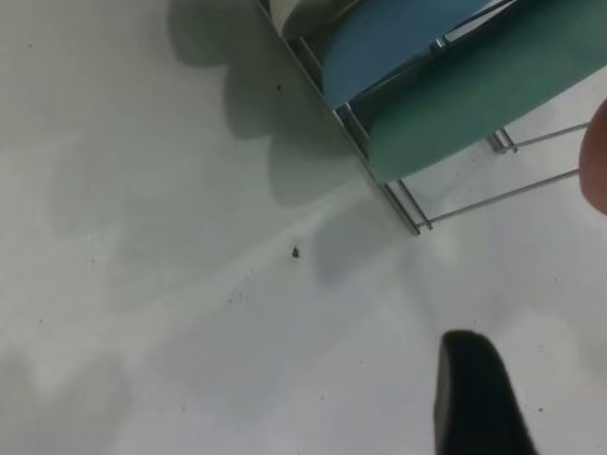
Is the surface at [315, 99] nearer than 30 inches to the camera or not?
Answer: Yep.
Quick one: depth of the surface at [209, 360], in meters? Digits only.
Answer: 0.305
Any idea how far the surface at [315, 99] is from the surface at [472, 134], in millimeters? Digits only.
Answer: 113
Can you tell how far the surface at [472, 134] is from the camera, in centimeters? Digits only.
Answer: 25.8
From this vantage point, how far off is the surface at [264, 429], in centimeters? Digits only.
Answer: 31.3
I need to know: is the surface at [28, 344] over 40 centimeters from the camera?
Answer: Nope.
